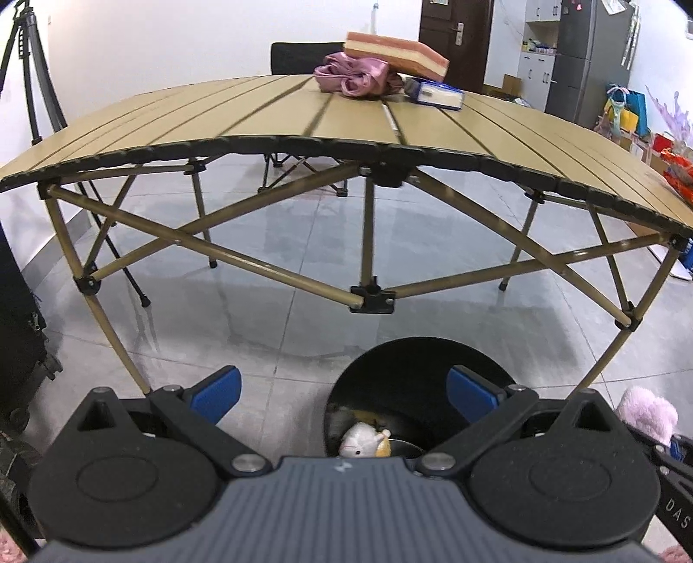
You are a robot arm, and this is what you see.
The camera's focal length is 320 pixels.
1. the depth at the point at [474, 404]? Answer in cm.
About 10.9 centimetres.
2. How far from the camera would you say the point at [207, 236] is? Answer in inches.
Estimated at 31.5 inches.
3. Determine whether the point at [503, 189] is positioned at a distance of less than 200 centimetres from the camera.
yes
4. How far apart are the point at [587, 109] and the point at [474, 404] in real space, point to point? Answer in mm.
2979 millimetres or so.
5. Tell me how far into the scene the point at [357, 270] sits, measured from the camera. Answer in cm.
Its depth is about 88.9 centimetres.
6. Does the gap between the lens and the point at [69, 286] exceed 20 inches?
yes
